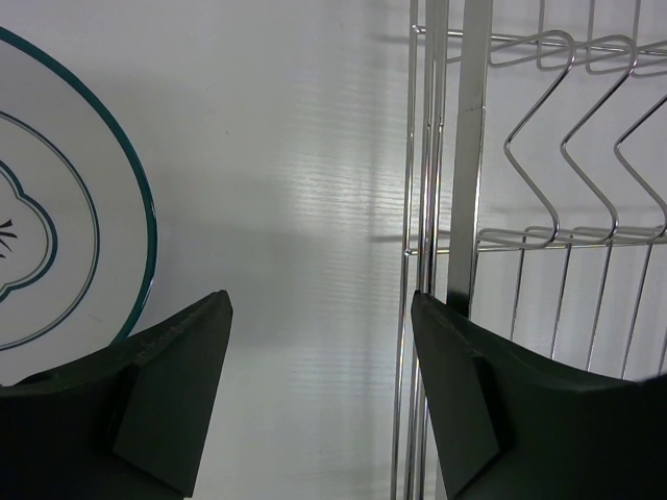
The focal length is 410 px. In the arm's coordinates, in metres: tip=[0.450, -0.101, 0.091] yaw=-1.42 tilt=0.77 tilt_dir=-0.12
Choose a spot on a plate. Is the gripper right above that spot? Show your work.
Plate: pixel (77, 214)
Spot straight below the gripper: (288, 265)
Gap right in the picture ≈ -0.103 m
Gap up in the picture ≈ 0.031 m
Picture right, in the arm's axes = (cos(yaw), sin(yaw)) = (cos(-1.42), sin(-1.42)) = (0.150, -0.989)
Picture up, in the arm's axes = (-sin(yaw), cos(yaw)) = (0.989, 0.150)
Move = gap right · picture right + gap up · picture up = -0.103 · (0.150, -0.989) + 0.031 · (0.989, 0.150) = (0.015, 0.107) m
Target = tip + move = (0.450, -0.101) + (0.015, 0.107) = (0.465, 0.006) m
Distance to move = √(0.015² + 0.107²) = 0.108 m
Lined up (within 0.02 m)? 0.108 ≥ 0.02, so no
